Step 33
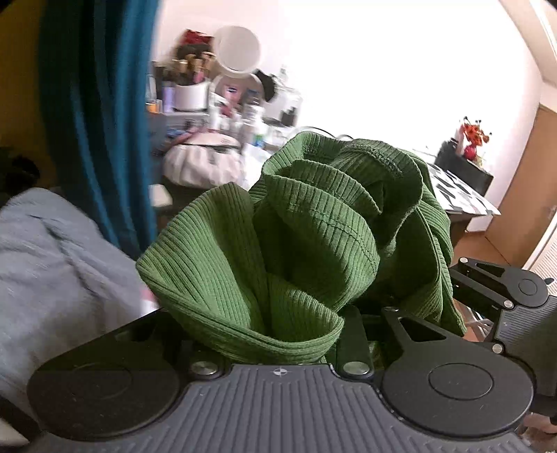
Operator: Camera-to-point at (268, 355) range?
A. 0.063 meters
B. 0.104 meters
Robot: A. 0.063 meters
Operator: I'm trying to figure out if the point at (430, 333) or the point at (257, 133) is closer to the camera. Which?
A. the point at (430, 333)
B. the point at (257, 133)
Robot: A. the point at (430, 333)
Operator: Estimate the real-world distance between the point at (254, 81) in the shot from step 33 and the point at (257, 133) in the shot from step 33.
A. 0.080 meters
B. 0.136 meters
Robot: B. 0.136 meters
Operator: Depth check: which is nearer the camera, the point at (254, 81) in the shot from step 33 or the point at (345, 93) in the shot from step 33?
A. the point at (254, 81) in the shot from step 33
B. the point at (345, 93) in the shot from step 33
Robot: A. the point at (254, 81) in the shot from step 33
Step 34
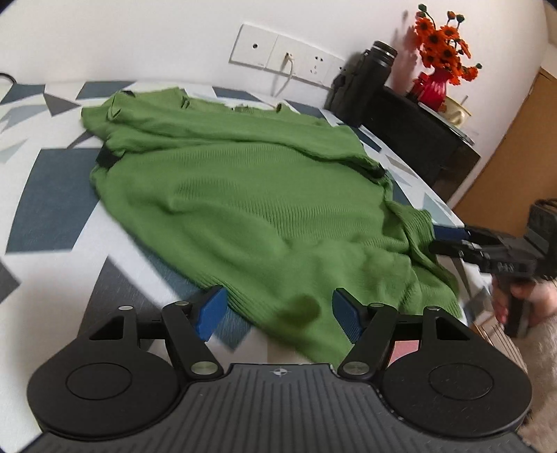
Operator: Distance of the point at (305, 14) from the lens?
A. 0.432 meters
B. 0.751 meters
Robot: A. 0.432 meters
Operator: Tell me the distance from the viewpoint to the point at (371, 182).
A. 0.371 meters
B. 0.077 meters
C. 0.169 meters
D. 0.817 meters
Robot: A. 0.371 meters
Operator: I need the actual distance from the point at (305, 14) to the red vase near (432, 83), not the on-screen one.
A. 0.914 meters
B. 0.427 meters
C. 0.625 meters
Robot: B. 0.427 meters
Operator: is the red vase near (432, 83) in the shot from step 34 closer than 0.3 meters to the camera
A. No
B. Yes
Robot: A. No
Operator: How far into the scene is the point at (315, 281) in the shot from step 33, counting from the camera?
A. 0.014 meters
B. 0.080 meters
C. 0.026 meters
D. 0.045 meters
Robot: B. 0.080 meters
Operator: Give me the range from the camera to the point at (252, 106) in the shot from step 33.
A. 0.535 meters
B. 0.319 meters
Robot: A. 0.535 meters
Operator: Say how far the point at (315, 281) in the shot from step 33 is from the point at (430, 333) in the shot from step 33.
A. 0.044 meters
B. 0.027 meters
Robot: A. 0.044 meters
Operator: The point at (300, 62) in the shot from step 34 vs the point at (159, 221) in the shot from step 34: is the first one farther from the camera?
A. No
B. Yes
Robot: B. Yes
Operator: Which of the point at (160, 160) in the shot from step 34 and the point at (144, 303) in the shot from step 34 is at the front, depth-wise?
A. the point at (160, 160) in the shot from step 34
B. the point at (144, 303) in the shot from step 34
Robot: B. the point at (144, 303) in the shot from step 34
